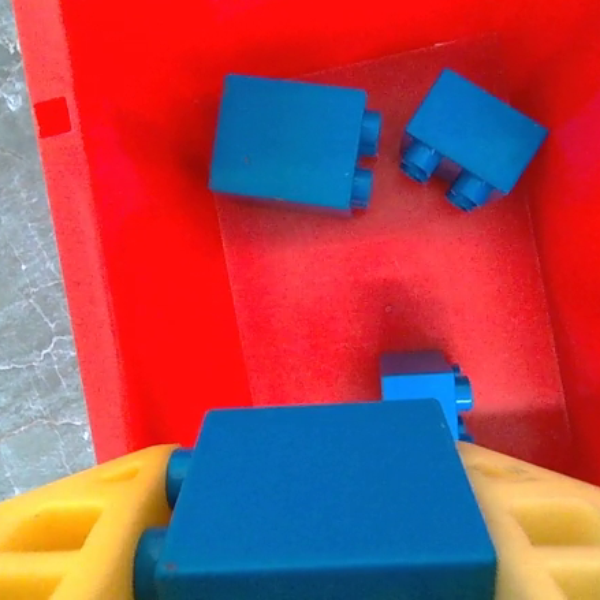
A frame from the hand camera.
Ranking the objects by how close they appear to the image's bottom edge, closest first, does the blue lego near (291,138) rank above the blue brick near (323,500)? no
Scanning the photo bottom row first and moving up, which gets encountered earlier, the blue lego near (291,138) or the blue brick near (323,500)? the blue brick
